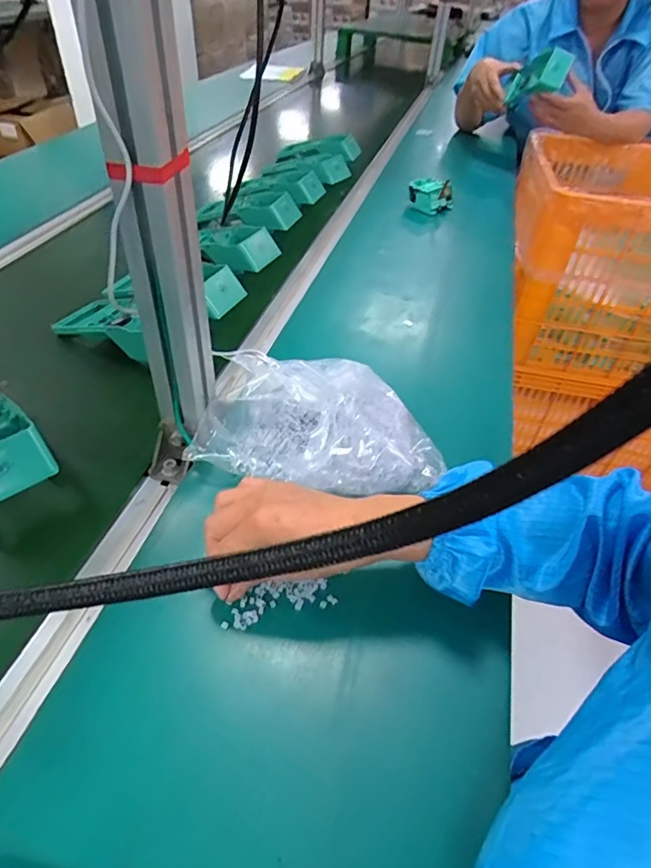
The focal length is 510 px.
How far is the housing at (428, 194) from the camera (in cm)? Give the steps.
Opposite edges: (408, 196), (452, 196)
True span ≈ 8.7 cm
Span in pixels = 452 - 408 = 44 px
Depth = focal length · true span / span in pixels = 510 · 8.7 / 44 = 100.8 cm
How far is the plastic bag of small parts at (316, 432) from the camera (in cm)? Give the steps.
Opposite edges: (200, 421), (445, 469)
True span ≈ 24.7 cm
Span in pixels = √((445 - 200)² + (469 - 421)²) = 250 px
Depth = focal length · true span / span in pixels = 510 · 24.7 / 250 = 50.4 cm
